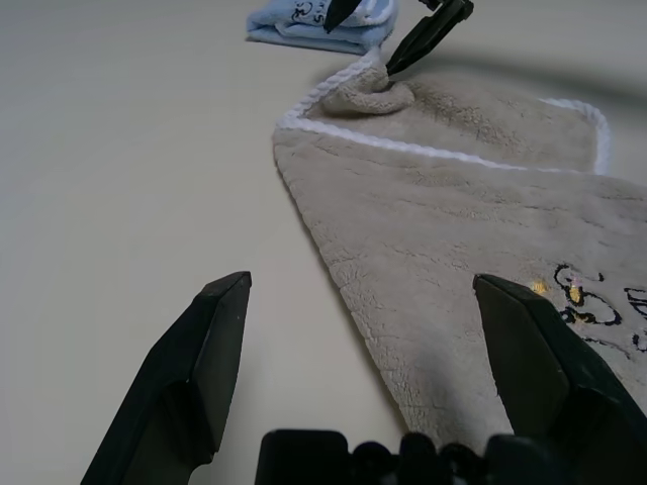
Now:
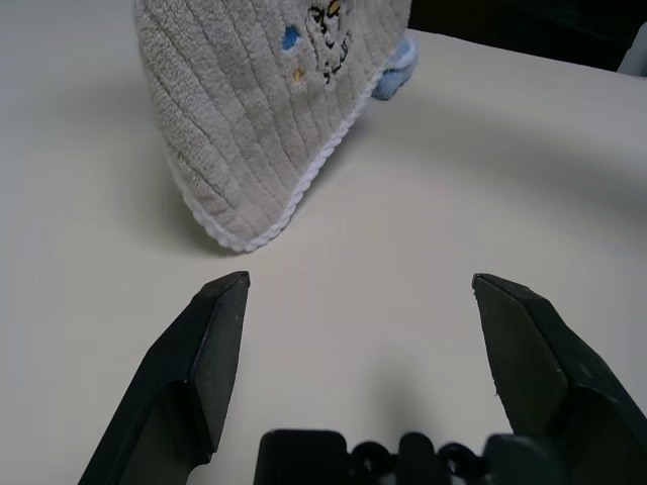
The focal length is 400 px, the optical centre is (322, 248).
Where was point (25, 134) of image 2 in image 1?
[50, 136]
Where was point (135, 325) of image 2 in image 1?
[181, 276]
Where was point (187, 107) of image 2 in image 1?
moved
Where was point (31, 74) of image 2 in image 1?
[40, 80]
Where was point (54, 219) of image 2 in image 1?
[93, 203]
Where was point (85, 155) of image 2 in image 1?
[106, 146]
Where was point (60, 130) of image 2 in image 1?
[78, 128]
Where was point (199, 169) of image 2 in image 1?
moved
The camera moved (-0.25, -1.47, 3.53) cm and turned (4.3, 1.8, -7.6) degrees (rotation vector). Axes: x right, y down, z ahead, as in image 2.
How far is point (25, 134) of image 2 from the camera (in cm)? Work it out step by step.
Same point in image 1: (50, 136)
Lens distortion: small
Corrected for the turn = (50, 136) rotated by (-4.3, -1.8, 7.6) degrees = (53, 130)
Shift in x = 53 − 25 = 28 px
Pixels from centre = 53 − 322 = -269 px
Depth = (focal length × move right − pixels from centre × move ahead) / shift = (400 × (-0.25) − (-269) × 3.53) / 28 = (-100 − (-949.57)) / 28 = 849.57 / 28 = 30.3 cm
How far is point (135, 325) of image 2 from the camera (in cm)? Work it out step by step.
Same point in image 1: (181, 276)
Lens distortion: small
Corrected for the turn = (181, 276) rotated by (-4.3, -1.8, 7.6) degrees = (161, 287)
Shift in y = 287 − 325 = -38 px
Pixels from centre = 287 − 248 = 39 px
Depth = (focal length × move down − pixels from centre × move ahead) / shift = (400 × (-1.47) − 39 × 3.53) / (-38) = (-588 − 137.67) / (-38) = -725.67 / (-38) = 19.1 cm
